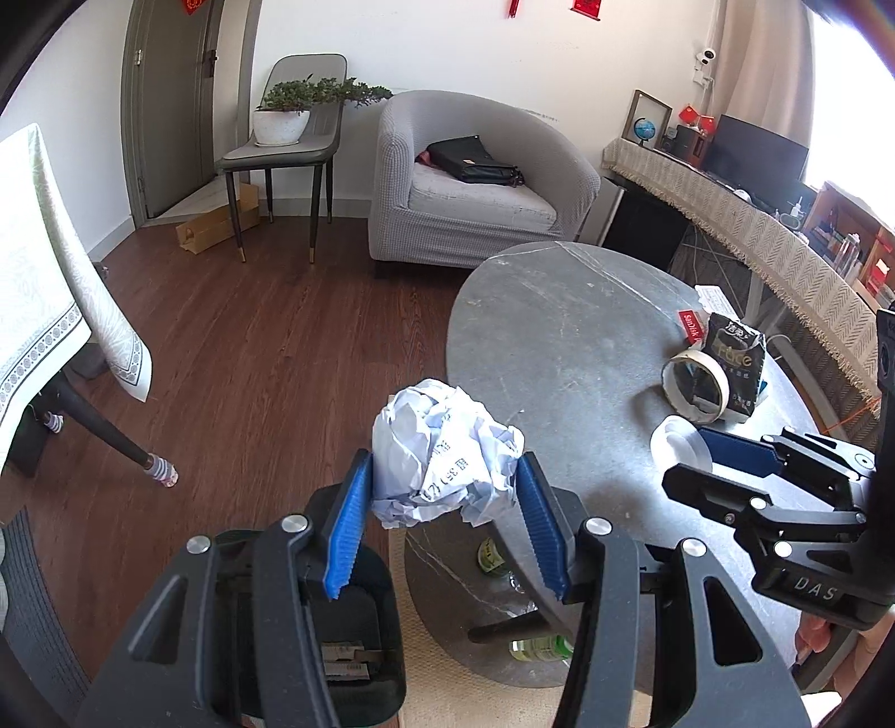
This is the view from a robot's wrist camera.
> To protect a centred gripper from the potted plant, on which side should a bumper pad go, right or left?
left
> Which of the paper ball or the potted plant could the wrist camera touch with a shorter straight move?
the paper ball
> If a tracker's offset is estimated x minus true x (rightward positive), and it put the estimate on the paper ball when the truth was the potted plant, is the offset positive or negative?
positive
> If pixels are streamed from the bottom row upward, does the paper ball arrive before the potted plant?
yes
